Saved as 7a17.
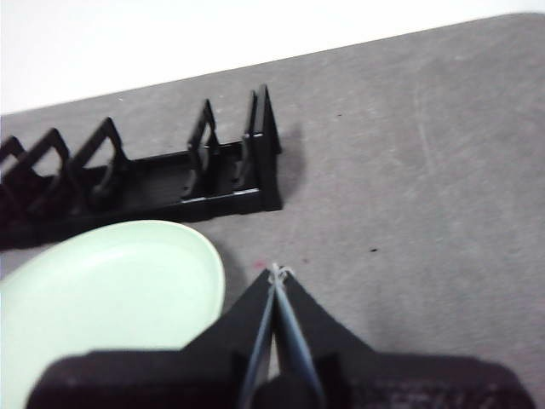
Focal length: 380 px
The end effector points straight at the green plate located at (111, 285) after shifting 5 inches to the left and 4 inches down.
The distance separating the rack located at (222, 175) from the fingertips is 11 inches.
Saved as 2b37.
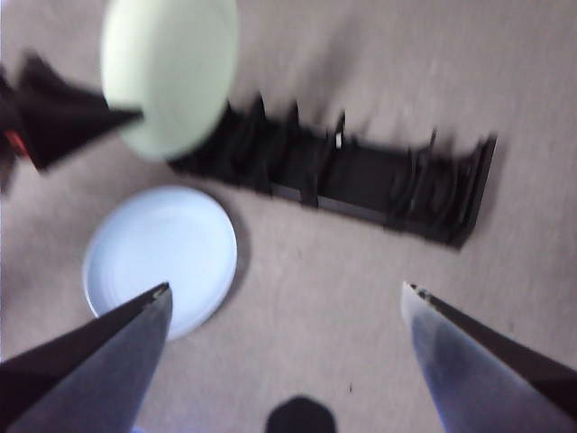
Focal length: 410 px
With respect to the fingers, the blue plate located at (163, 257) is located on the left.
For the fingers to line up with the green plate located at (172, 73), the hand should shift 5 inches to the left.
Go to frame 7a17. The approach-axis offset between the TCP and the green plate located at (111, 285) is 6 inches.
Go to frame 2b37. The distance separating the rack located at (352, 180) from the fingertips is 16 inches.
